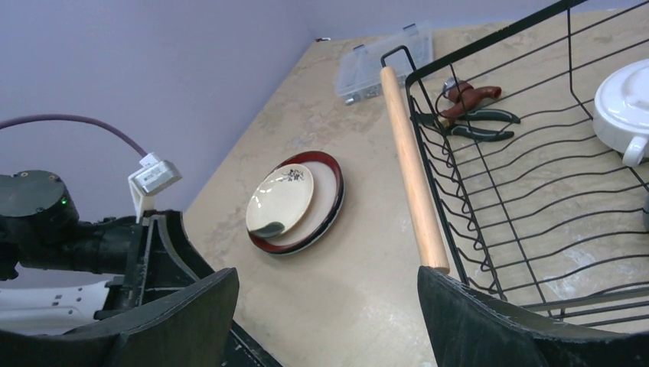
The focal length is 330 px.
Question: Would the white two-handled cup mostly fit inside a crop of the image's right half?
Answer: yes

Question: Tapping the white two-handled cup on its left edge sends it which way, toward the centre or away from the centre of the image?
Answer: away from the centre

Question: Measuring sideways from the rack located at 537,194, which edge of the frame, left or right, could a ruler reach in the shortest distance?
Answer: right

